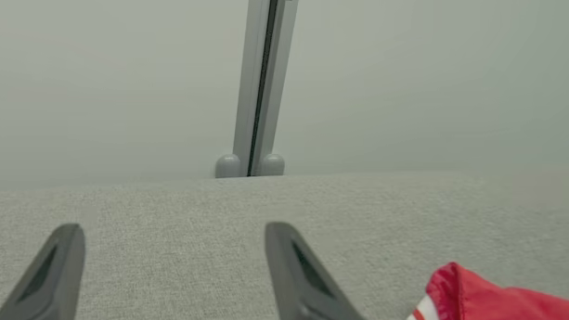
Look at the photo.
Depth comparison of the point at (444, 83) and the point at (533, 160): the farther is the point at (533, 160).
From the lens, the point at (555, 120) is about 36 in away.
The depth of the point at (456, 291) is 9 in.
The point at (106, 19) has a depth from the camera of 23 in.
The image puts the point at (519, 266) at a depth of 12 in.
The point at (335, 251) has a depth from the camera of 12 in.
